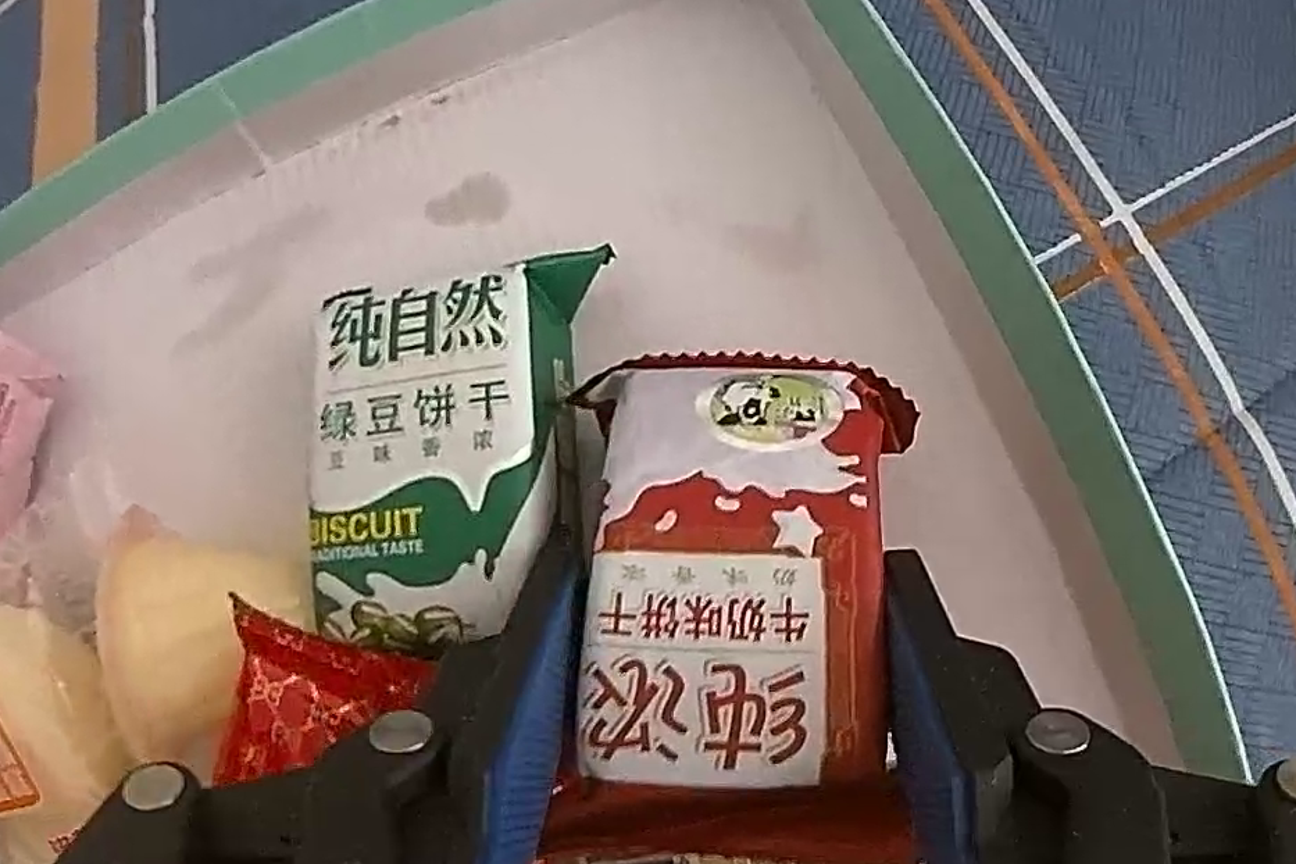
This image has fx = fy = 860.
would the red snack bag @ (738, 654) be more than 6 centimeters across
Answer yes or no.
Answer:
no
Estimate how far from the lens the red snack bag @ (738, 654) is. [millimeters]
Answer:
100
